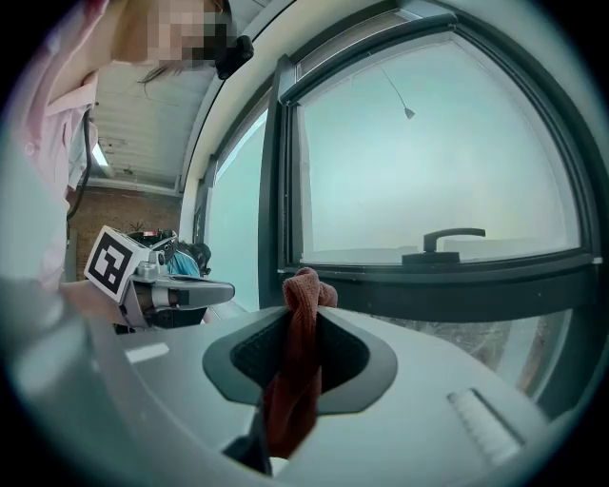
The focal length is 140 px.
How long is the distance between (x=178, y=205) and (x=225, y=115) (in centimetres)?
278.4

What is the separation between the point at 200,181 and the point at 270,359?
338.3 cm

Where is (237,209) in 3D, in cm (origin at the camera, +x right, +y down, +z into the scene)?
(-49.8, -21.2, 100.1)

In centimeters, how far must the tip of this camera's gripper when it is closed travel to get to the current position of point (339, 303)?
26.8

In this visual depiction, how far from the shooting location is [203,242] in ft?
5.719

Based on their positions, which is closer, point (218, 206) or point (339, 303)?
point (339, 303)

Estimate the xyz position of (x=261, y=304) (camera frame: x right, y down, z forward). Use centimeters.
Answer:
(-16.0, 24.6, 49.1)

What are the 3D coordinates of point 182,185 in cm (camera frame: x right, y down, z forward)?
(-296.9, -129.5, 275.1)

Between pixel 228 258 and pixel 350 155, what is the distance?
3.633 feet

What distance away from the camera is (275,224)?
0.490 m

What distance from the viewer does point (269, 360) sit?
0.074m

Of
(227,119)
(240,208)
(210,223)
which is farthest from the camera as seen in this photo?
(210,223)

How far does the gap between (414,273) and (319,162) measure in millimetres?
462

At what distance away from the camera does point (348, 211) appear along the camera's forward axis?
0.405m

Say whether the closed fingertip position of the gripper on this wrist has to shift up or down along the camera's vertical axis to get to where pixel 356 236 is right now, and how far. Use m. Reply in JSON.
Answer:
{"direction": "up", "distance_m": 0.058}

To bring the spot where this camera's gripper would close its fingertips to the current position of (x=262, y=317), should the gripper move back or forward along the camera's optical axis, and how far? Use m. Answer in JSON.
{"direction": "back", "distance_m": 0.024}

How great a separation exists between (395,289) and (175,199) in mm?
4332

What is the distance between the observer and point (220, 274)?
126.8cm

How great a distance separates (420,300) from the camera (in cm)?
21.4

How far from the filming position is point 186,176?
2.483 metres

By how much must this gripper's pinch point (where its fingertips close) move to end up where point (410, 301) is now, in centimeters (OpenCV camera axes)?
(21.1, 6.8, 12.0)

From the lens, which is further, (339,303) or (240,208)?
(240,208)

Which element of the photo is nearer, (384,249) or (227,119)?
(384,249)

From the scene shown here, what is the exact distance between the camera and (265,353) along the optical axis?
6.9cm

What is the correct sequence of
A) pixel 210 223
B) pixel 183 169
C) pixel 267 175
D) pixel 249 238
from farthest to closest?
1. pixel 183 169
2. pixel 210 223
3. pixel 249 238
4. pixel 267 175

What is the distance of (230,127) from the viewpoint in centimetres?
137.8

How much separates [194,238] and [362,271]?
2.932 meters
